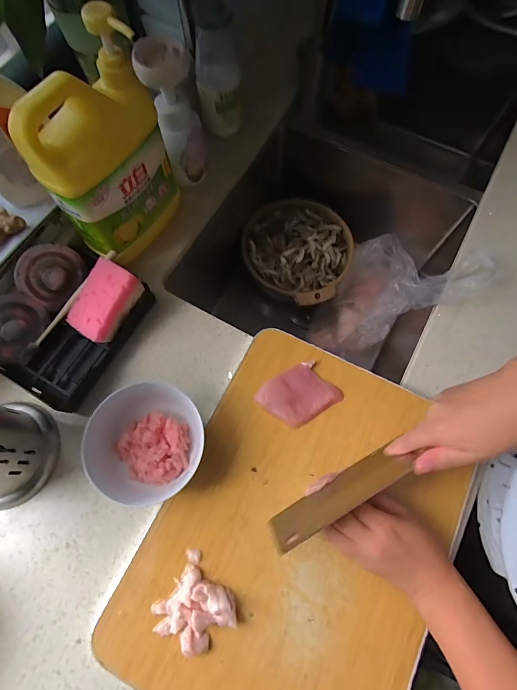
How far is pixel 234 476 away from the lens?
0.416 metres

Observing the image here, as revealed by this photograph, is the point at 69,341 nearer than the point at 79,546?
No

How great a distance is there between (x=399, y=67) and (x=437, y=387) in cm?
65.5

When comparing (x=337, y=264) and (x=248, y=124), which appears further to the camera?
(x=337, y=264)

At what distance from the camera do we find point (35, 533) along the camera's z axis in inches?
16.10

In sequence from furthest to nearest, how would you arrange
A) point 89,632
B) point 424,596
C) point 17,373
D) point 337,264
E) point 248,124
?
point 337,264 > point 248,124 > point 17,373 > point 89,632 > point 424,596

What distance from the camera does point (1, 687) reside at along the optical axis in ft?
1.193

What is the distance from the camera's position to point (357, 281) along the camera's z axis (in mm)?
717

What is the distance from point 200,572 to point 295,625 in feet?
0.357

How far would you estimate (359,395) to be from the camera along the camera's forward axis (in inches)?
17.50

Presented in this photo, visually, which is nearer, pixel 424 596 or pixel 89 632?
pixel 424 596

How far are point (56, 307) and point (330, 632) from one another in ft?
1.597

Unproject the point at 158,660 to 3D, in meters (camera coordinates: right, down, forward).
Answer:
(-0.099, 0.310, 0.359)

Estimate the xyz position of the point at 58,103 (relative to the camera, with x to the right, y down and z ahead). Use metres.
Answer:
(-0.183, -0.221, 0.333)

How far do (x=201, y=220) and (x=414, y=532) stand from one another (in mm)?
488

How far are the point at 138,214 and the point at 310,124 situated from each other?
1.160 ft

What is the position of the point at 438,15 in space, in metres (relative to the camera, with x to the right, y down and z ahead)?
(0.305, -0.559, 0.618)

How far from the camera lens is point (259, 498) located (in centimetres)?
40.6

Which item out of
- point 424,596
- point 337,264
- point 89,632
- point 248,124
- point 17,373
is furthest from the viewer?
point 337,264

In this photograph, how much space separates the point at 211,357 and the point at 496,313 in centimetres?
39.1

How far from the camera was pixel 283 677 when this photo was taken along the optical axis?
35.0 centimetres

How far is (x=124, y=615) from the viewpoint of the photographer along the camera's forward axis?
1.218 feet

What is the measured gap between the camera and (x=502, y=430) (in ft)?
1.012
